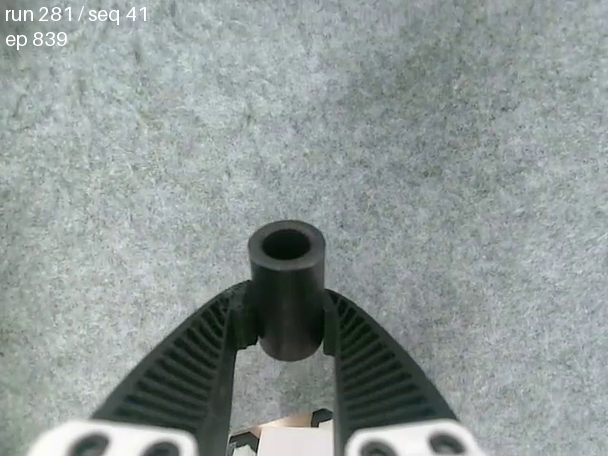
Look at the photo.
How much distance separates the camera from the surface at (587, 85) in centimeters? about 24.2 centimeters
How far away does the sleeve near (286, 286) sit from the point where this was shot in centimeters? about 11.2 centimeters
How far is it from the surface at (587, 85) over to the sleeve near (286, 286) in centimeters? about 22.9 centimeters
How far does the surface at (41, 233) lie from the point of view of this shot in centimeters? about 25.3 centimeters
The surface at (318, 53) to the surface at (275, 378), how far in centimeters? about 19.3 centimeters
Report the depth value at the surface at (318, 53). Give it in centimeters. about 24.1 centimeters
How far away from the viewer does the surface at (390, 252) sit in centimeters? about 25.4 centimeters
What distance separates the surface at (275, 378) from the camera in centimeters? about 26.2 centimeters
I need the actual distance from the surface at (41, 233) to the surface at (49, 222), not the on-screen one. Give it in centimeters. about 0.8 centimeters
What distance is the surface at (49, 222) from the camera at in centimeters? about 25.2 centimeters
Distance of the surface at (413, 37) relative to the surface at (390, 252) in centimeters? about 12.2 centimeters
